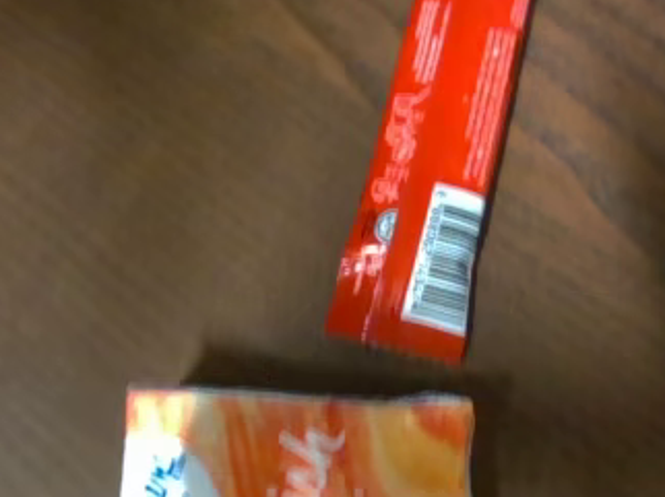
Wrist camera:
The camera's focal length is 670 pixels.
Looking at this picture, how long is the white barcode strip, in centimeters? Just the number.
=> 3.3
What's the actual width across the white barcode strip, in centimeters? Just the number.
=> 1.3
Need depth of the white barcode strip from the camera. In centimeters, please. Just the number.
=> 15.8
